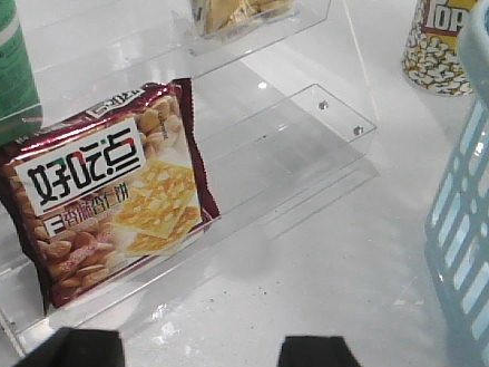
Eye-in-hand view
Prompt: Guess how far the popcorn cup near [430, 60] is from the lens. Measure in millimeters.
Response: 546 millimeters

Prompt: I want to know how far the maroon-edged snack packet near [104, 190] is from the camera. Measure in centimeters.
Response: 35.0 centimeters

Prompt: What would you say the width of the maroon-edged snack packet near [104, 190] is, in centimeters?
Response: 13.4 centimeters

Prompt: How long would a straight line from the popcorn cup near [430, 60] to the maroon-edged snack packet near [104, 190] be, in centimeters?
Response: 37.8 centimeters

